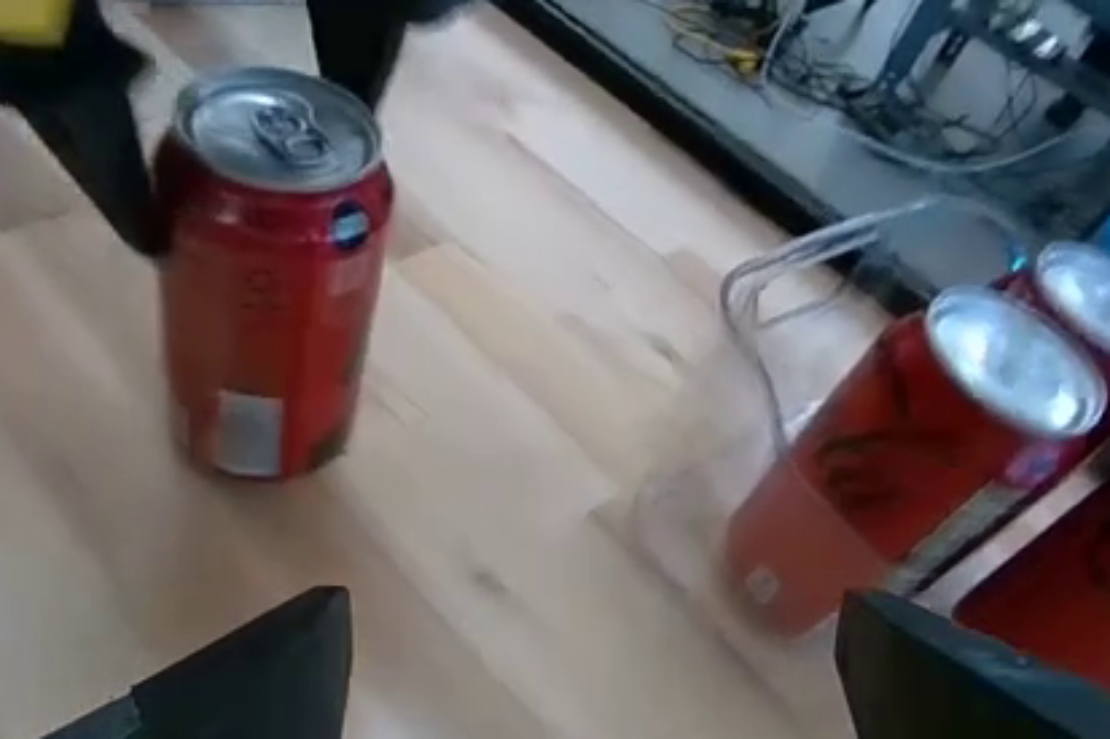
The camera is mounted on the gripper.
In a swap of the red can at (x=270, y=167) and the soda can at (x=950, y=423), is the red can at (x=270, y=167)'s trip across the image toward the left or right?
right
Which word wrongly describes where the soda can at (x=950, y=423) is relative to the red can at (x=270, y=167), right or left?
left
